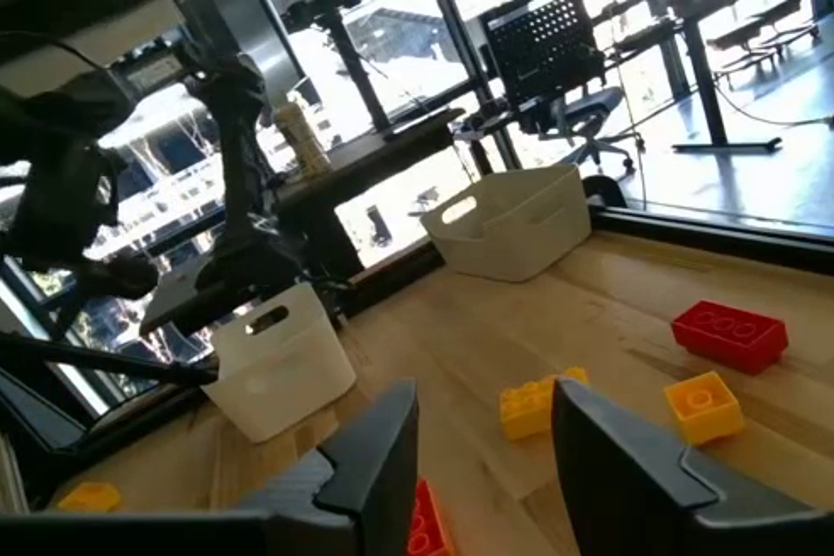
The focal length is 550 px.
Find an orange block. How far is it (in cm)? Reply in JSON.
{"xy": [706, 405], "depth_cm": 30.3}
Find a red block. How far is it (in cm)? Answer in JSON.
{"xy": [739, 338], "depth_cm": 33.9}
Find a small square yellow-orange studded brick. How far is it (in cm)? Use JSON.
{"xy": [95, 497], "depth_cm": 56.4}
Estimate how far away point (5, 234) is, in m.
0.447
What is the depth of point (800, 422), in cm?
29.2
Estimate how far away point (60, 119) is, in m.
0.499
